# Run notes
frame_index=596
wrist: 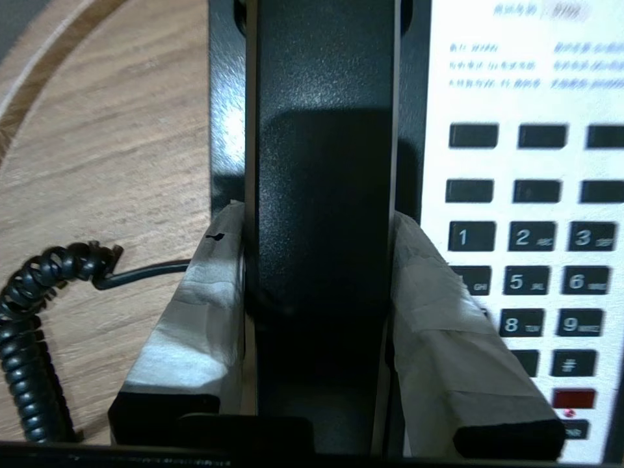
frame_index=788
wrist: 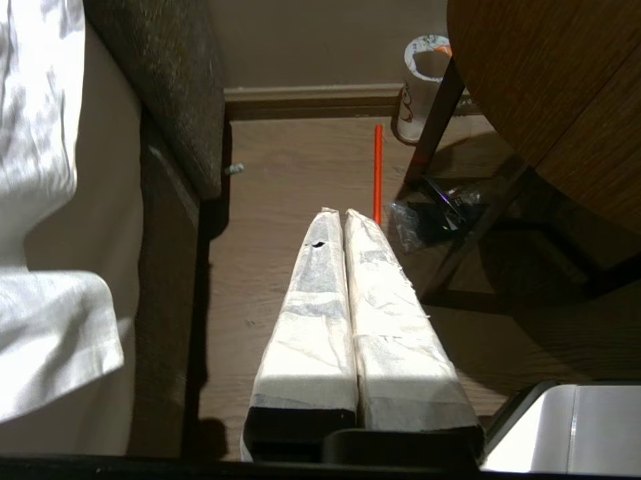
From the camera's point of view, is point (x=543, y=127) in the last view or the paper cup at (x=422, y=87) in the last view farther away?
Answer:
paper cup at (x=422, y=87) in the last view
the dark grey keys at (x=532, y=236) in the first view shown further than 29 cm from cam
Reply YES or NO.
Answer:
NO
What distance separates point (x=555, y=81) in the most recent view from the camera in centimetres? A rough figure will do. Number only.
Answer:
27
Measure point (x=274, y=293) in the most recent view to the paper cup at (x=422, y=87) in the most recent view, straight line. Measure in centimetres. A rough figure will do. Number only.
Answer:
43
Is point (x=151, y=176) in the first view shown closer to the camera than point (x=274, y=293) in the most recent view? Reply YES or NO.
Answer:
YES
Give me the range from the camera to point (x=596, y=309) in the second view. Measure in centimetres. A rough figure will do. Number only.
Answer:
75
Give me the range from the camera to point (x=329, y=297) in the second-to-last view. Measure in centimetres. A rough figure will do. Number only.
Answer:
11
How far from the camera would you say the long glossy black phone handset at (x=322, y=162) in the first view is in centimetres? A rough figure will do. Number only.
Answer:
11
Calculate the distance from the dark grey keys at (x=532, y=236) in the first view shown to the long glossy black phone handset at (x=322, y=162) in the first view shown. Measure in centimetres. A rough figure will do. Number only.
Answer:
8
